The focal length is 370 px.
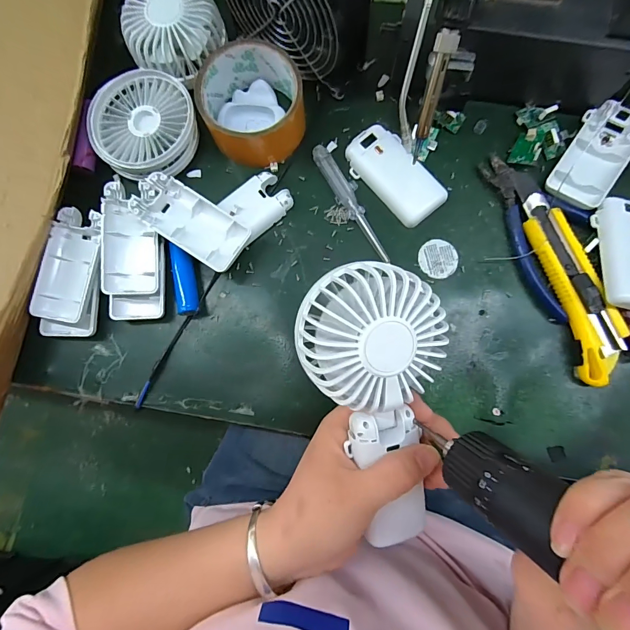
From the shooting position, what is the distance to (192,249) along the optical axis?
30.3 centimetres

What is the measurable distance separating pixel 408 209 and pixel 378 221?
2.7cm

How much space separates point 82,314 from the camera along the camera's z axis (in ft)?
1.000

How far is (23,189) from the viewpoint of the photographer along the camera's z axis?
0.355 m

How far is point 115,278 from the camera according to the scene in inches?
12.31

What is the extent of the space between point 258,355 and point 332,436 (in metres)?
0.105

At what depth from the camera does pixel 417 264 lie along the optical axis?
31.8cm

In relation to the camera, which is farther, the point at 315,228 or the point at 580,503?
the point at 315,228

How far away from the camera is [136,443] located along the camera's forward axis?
1.025 meters

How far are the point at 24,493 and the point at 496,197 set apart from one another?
4.329ft

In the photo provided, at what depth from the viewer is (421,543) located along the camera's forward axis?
355 millimetres

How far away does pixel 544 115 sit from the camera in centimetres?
31.6

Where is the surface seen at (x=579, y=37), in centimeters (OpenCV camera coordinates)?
(18.9, -19.8, 26.7)

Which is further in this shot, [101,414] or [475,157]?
[101,414]

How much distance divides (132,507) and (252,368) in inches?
36.03

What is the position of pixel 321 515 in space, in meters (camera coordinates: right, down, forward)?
(0.004, 0.115, 0.215)

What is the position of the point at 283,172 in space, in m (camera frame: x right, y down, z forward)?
(-0.029, -0.130, 0.340)

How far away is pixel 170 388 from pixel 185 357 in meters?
0.028

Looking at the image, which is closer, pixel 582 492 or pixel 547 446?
pixel 582 492

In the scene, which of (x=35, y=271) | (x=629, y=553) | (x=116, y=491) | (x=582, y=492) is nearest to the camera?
(x=629, y=553)

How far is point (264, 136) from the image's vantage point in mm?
316

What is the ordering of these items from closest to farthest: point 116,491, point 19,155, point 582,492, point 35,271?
point 582,492 → point 35,271 → point 19,155 → point 116,491

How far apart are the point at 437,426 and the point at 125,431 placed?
40.72 inches
